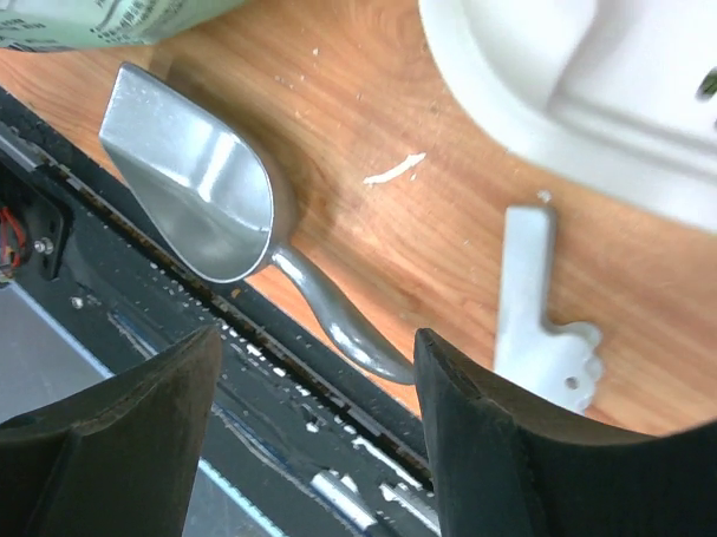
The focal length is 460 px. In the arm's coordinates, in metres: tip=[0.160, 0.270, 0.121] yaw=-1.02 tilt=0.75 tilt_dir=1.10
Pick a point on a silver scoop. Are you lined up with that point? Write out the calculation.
Silver scoop: pixel (190, 189)
Spot straight below the gripper: (411, 273)
Gap right in the image: about -0.130 m
Gap up in the image: about 0.041 m
Image right, in the arm's axes = (cos(yaw), sin(yaw)) = (cos(-1.02), sin(-1.02)) = (0.523, -0.852)
Image up, in the arm's axes = (-sin(yaw), cos(yaw)) = (0.852, 0.523)
Move = gap right * image right + gap up * image up = -0.130 * (0.523, -0.852) + 0.041 * (0.852, 0.523) = (-0.033, 0.132) m
Goal = tip + move = (0.160, 0.270) + (-0.033, 0.132) = (0.127, 0.402) m
Length of the move = sqrt((-0.033)^2 + 0.132^2) = 0.136 m
Lined up (within 0.02 m)? 0.136 >= 0.02, so no
